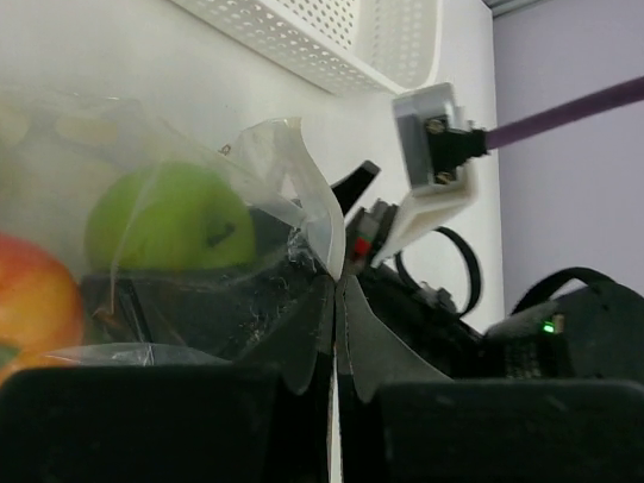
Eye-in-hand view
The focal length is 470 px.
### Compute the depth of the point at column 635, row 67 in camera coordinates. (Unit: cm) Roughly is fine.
67 cm

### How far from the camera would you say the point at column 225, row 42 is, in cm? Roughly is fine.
37 cm

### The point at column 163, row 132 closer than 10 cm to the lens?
no

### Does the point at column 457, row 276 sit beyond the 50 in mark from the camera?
no

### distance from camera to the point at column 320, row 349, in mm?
88 mm

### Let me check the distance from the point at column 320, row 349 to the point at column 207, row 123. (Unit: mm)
303 mm

